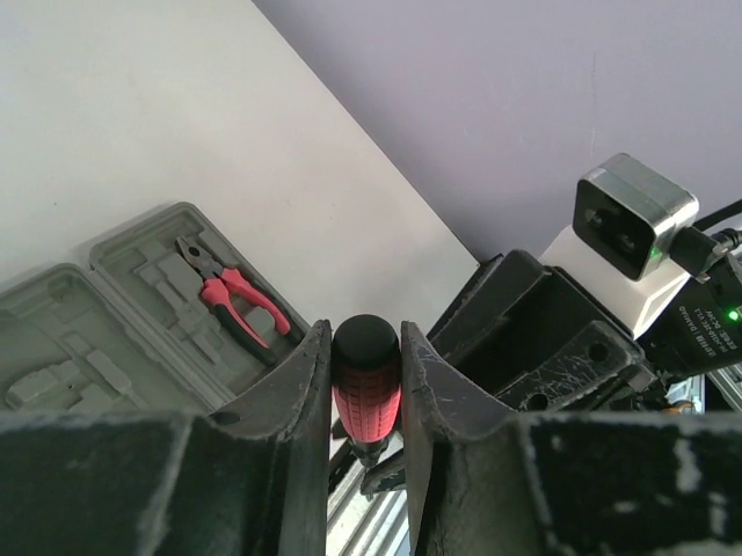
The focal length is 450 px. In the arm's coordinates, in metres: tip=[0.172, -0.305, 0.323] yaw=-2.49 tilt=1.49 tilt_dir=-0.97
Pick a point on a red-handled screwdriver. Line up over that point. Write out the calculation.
Red-handled screwdriver: at (366, 359)
Spot straight below the gripper: (160, 482)
Error right in the picture ≈ -0.010 m, after correcting for the viewing angle (in raw pixels, the point is right of the landing spot)
Error up in the picture ≈ -0.016 m, after correcting for the viewing angle (in raw pixels, the point is above the landing spot)
Picture right, in the arm's axes = (cos(yaw), sin(yaw)) = (cos(-2.49), sin(-2.49)) = (-0.795, -0.606)
Picture up, in the arm's axes = (-sin(yaw), cos(yaw)) = (0.606, -0.795)
Move = error right * picture right + error up * picture up = -0.010 * (-0.795, -0.606) + (-0.016) * (0.606, -0.795) = (-0.002, 0.019) m
Target = tip + move = (0.172, -0.305) + (-0.002, 0.019) = (0.170, -0.286) m
Length of the move = sqrt((-0.002)^2 + 0.019^2) = 0.019 m
Lined up before moving (within 0.02 m)? 0.019 < 0.02, so yes
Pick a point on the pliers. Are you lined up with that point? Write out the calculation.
Pliers: at (223, 283)
Spot straight below the gripper: (160, 482)
Error right in the picture ≈ 0.010 m
Error up in the picture ≈ 0.186 m
Picture right, in the arm's axes = (cos(yaw), sin(yaw)) = (cos(-2.49), sin(-2.49)) = (-0.795, -0.606)
Picture up, in the arm's axes = (-sin(yaw), cos(yaw)) = (0.606, -0.795)
Move = error right * picture right + error up * picture up = 0.010 * (-0.795, -0.606) + 0.186 * (0.606, -0.795) = (0.105, -0.154) m
Target = tip + move = (0.172, -0.305) + (0.105, -0.154) = (0.277, -0.459) m
Length of the move = sqrt(0.105^2 + (-0.154)^2) = 0.186 m
Lined up (within 0.02 m)? 0.186 >= 0.02, so no
